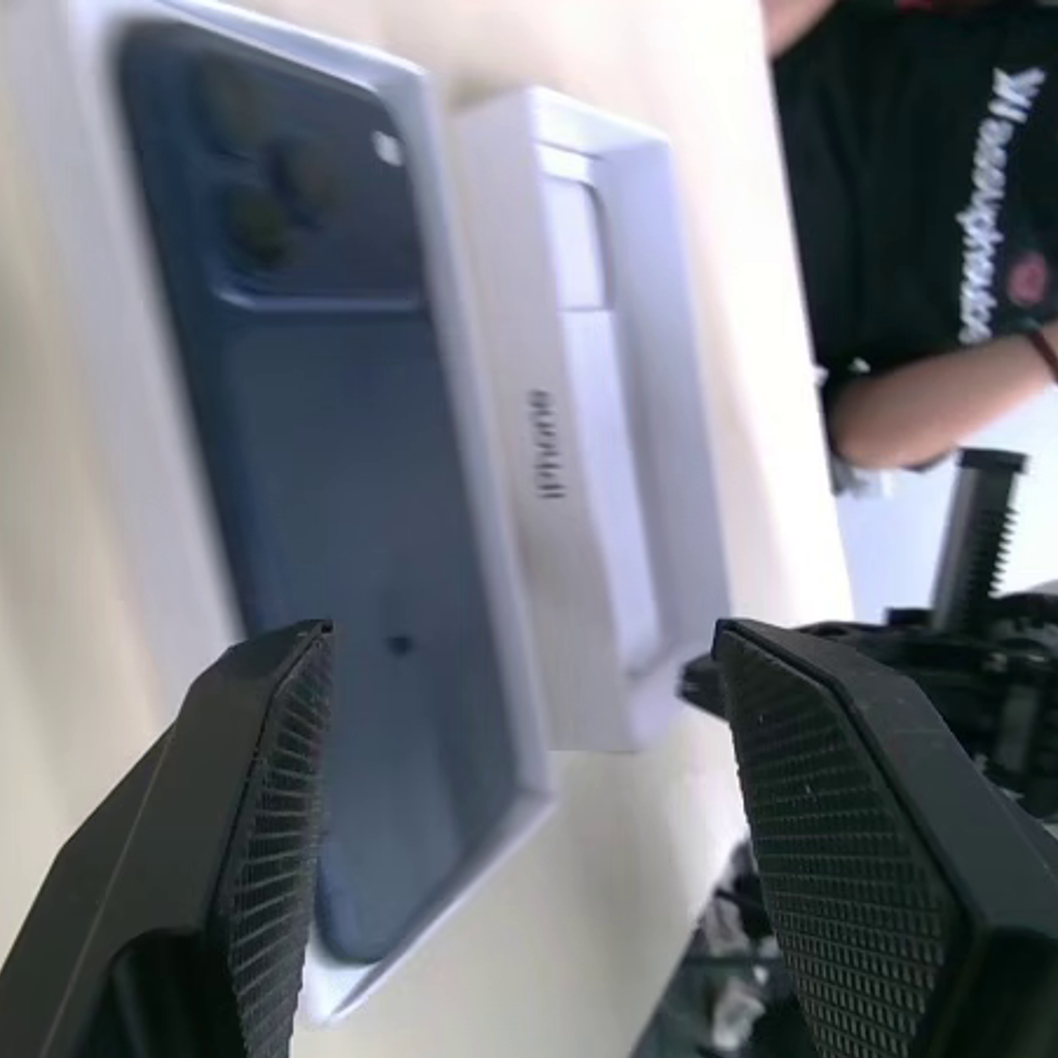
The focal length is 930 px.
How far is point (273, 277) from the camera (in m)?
0.15
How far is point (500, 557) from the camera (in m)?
0.22
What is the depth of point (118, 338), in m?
0.14
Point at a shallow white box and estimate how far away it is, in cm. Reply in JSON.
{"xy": [571, 188], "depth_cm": 27.6}
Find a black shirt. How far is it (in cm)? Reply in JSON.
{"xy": [946, 139], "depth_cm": 87.0}
